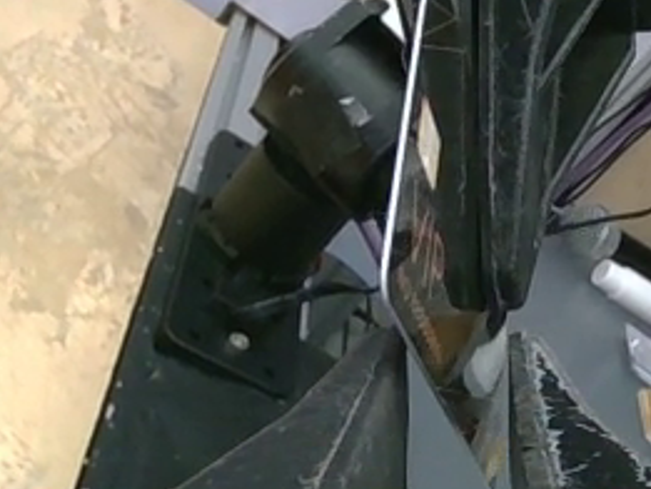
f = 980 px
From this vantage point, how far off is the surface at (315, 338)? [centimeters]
53.3 cm
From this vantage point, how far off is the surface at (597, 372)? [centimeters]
70.6 cm
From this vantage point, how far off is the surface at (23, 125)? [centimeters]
51.9 cm
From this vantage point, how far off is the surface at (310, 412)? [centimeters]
11.2 cm
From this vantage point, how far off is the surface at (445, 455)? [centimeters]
51.9 cm
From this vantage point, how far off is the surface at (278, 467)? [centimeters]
9.6 cm
